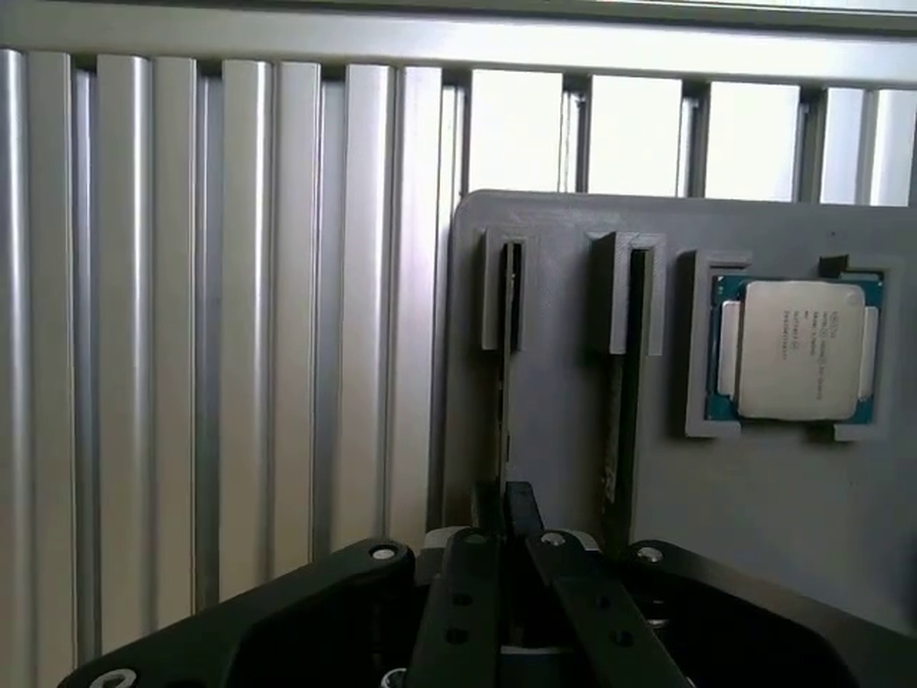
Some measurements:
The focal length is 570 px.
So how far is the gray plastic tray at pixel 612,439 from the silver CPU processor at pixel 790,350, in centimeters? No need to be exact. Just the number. 6
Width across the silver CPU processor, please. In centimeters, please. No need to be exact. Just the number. 5
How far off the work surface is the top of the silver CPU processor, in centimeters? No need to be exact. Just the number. 2
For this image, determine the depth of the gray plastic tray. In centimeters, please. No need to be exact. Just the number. 17
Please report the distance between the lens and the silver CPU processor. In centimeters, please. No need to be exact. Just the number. 17
